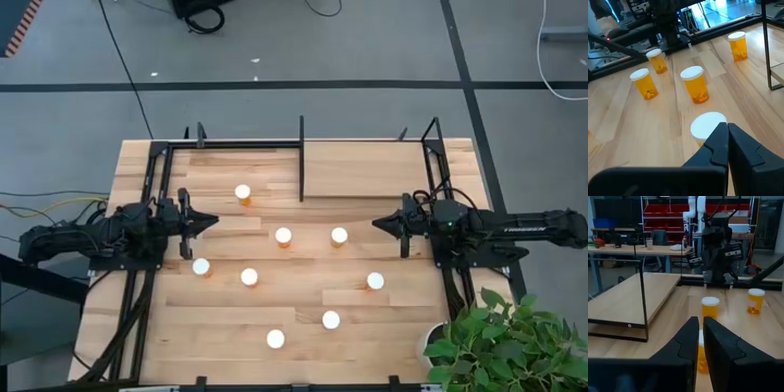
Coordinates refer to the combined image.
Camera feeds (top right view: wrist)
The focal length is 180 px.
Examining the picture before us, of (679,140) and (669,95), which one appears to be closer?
(679,140)

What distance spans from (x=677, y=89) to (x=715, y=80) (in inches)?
3.89

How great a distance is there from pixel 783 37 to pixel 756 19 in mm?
238

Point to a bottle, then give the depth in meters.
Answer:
(708, 126), 0.205 meters

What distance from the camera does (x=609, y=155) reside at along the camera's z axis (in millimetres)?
333

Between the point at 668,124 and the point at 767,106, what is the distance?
18.7cm

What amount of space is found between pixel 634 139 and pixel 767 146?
0.240 metres

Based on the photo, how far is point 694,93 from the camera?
14.08 inches

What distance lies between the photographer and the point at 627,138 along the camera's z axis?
1.173 ft

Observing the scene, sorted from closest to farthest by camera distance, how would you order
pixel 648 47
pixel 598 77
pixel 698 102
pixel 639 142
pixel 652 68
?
pixel 639 142
pixel 698 102
pixel 652 68
pixel 598 77
pixel 648 47

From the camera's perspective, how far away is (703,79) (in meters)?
0.347

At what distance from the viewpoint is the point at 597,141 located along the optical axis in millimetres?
383

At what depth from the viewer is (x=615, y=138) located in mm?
368

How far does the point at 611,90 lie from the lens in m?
0.596

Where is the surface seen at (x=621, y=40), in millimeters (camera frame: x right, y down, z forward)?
(-349, -316, 1036)

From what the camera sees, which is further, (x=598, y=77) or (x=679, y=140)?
(x=598, y=77)

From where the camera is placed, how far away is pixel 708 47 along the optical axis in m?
0.629

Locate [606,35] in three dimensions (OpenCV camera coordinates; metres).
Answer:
(-0.486, -0.388, 1.166)
